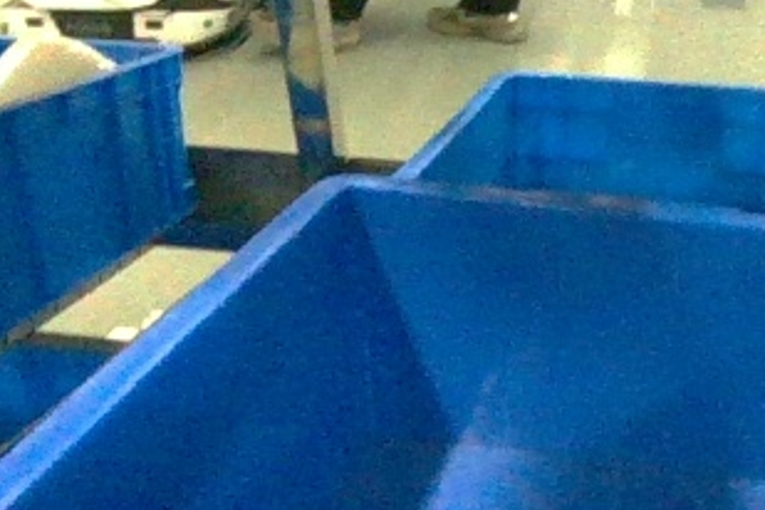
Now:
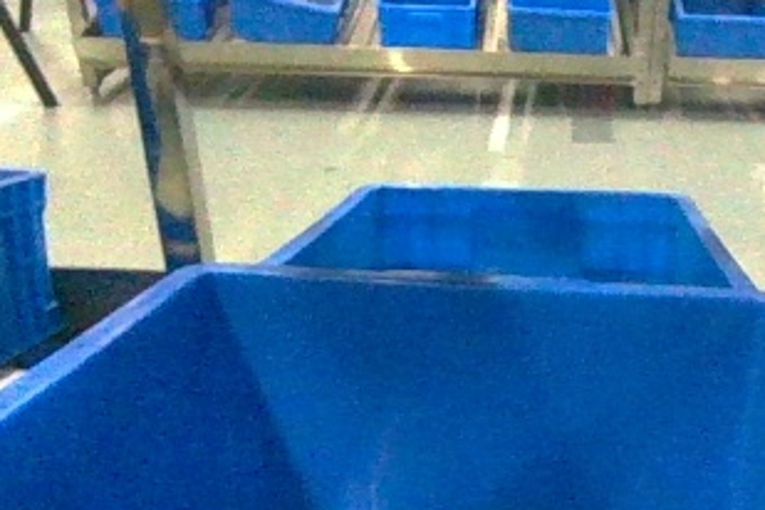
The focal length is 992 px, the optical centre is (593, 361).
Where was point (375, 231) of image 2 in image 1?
[508, 123]
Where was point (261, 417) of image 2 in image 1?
[399, 332]
